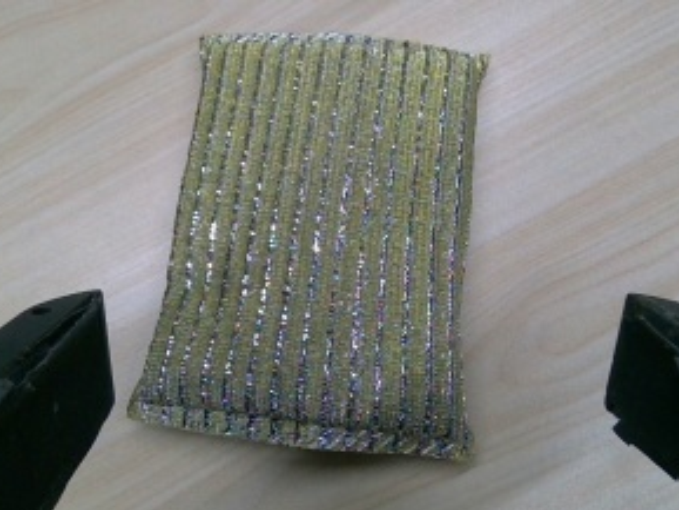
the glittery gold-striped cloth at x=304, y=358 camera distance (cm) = 14
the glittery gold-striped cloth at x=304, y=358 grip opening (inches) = 3
